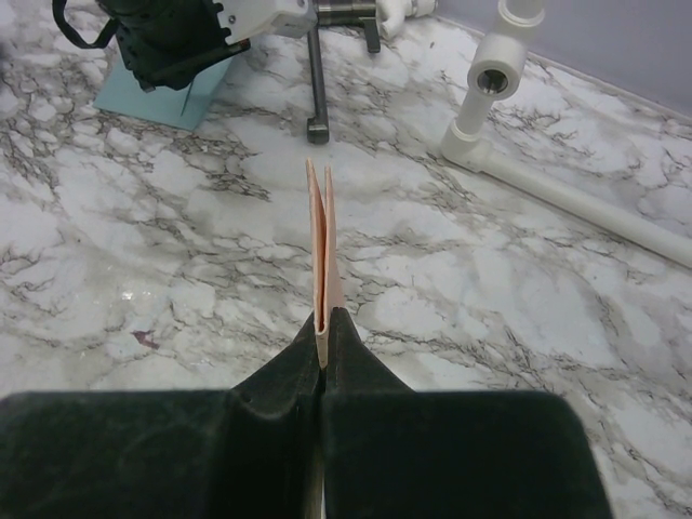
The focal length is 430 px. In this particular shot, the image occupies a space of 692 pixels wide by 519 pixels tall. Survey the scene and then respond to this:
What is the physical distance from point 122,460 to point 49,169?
0.486 meters

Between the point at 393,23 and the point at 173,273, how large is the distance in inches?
14.87

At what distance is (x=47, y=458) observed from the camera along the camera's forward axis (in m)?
0.030

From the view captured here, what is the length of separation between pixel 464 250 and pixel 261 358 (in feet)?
0.720

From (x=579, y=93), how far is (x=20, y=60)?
63.9 cm

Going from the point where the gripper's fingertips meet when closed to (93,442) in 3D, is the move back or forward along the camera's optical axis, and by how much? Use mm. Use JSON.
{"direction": "back", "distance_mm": 118}

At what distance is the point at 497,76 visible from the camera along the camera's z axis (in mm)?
313

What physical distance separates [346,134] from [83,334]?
0.316 metres

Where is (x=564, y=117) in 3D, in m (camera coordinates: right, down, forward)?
(0.253, -0.170, 0.493)

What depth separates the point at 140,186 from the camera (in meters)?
0.415

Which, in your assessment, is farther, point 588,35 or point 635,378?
point 588,35

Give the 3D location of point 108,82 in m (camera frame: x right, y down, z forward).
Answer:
(-0.261, -0.195, 0.454)

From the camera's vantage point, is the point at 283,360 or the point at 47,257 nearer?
the point at 283,360

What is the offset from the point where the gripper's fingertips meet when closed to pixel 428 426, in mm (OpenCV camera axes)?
(12, -7, -118)

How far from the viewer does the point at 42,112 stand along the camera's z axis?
0.435 m

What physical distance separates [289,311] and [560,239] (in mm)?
285

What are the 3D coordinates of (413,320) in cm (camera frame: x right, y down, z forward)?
(5.9, 5.3, 39.1)

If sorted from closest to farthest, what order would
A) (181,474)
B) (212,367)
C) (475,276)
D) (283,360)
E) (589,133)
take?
1. (181,474)
2. (283,360)
3. (212,367)
4. (475,276)
5. (589,133)

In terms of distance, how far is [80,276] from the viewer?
0.379 metres

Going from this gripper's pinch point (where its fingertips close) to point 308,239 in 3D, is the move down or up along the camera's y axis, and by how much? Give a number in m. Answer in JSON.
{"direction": "up", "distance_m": 0.042}

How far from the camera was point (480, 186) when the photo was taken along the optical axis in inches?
17.64

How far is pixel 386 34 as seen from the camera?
1.635 ft

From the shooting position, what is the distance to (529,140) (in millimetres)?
476

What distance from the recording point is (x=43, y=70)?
1.488 ft

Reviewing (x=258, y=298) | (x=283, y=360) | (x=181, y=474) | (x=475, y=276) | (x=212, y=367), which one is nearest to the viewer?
(x=181, y=474)

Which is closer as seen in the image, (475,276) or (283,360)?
(283,360)

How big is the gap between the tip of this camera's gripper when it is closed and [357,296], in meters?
0.245
